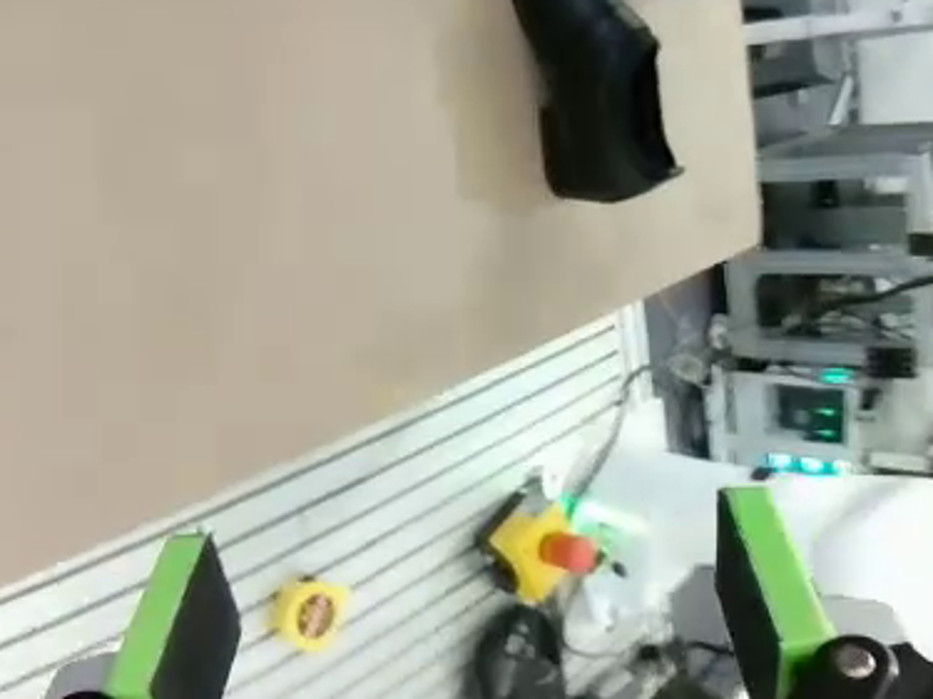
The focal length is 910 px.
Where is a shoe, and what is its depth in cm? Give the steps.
Location: (600, 125)
Opposite edges: (529, 40), (639, 18)
Apparent size = sqrt((639 - 529)**2 + (40 - 18)**2) = 112 px
Real size ~ 8.6 cm
Depth = focal length * real size / apparent size = 910 * 8.6 / 112 = 69.9 cm
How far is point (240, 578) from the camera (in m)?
0.672
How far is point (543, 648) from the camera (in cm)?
90.8
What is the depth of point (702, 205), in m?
0.912
